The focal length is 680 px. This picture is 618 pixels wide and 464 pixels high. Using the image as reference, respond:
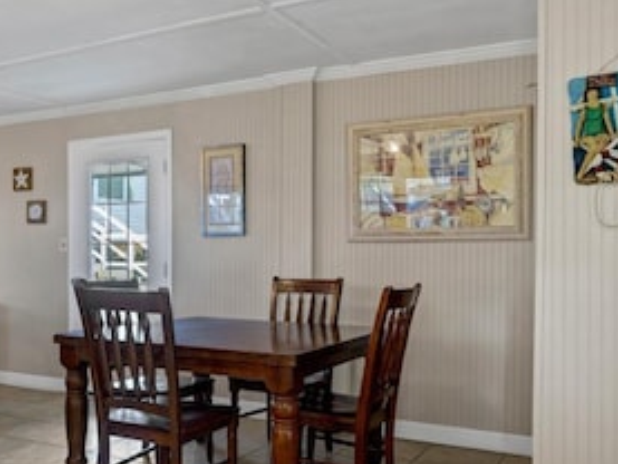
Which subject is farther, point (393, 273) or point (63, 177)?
point (63, 177)

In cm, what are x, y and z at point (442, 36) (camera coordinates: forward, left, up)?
(409, -73, 109)

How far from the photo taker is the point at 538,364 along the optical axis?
277 centimetres

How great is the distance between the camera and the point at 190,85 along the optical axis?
500 cm

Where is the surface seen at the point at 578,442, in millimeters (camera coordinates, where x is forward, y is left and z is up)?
(2682, -1024, -821)

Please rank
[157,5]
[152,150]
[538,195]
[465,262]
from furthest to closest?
[152,150] → [465,262] → [157,5] → [538,195]

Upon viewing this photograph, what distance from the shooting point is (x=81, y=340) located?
3.07 meters

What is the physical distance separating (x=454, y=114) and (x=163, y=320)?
2476 mm

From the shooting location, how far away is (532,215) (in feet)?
13.5

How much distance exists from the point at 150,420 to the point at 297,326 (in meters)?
1.09

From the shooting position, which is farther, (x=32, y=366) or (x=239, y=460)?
(x=32, y=366)

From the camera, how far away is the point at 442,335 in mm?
4323

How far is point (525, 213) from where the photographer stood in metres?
4.13

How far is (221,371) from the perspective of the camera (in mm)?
2779

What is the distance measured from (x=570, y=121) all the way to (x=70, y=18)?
8.19ft

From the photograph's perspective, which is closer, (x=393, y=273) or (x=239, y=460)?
(x=239, y=460)

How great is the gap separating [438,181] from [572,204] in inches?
64.0

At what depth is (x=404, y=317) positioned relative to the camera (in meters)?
3.14

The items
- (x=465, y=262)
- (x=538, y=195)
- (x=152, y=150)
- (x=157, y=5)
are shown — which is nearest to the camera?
(x=538, y=195)

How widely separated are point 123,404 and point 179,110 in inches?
115

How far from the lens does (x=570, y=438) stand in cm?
270

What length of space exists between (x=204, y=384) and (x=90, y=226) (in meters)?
2.45

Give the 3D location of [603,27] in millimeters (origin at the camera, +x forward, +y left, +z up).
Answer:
(2768, -1082, 751)
